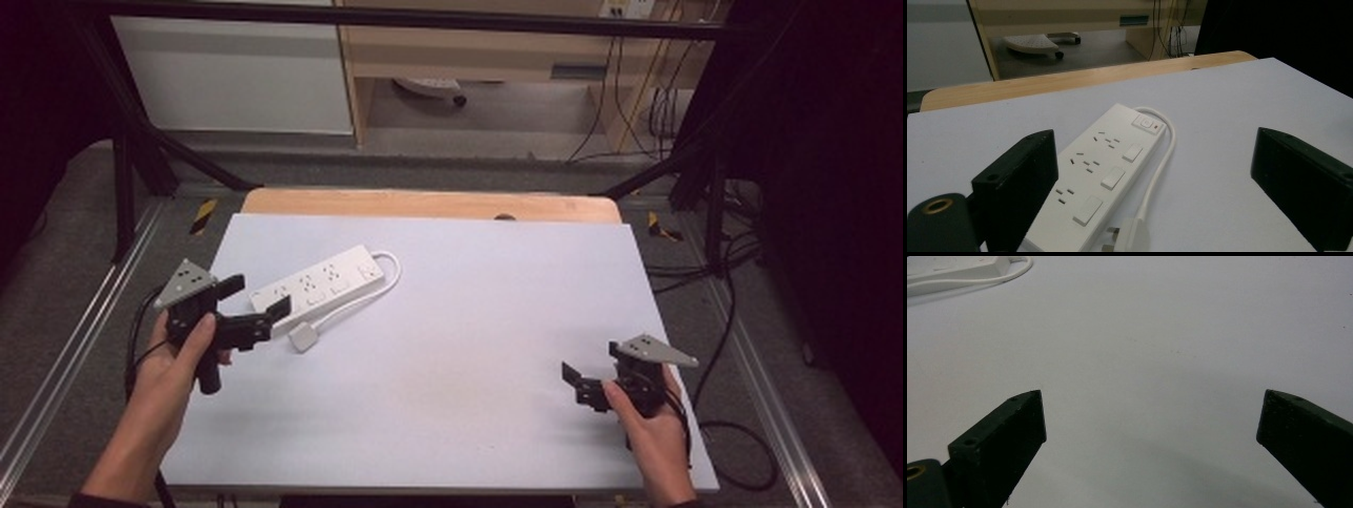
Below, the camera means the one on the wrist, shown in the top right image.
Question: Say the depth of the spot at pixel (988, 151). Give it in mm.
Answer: 282

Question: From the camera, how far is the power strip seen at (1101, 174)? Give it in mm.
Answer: 247

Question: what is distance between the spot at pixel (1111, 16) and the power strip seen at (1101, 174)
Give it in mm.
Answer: 1383

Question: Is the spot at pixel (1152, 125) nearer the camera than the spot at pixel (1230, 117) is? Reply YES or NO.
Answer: YES.

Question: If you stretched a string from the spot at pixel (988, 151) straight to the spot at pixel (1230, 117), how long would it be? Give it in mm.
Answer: 372

